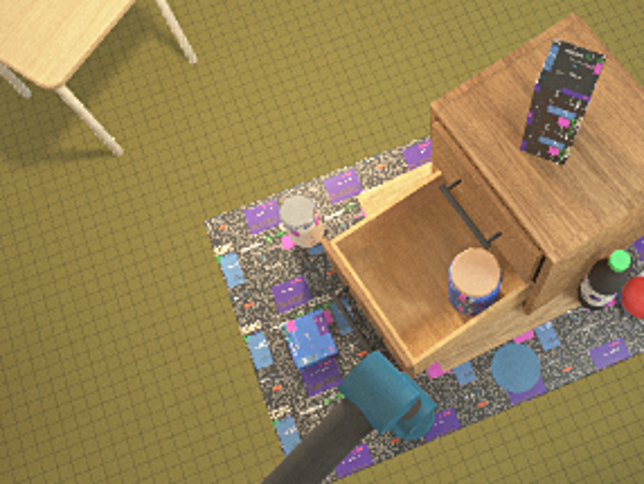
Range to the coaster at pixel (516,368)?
1.42 metres

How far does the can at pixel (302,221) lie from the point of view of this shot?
1.43 metres

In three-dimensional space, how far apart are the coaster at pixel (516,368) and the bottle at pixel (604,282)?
0.24 metres

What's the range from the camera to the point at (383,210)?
1.40 metres

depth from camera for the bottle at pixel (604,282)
1.29 metres

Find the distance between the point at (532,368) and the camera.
1.42 metres

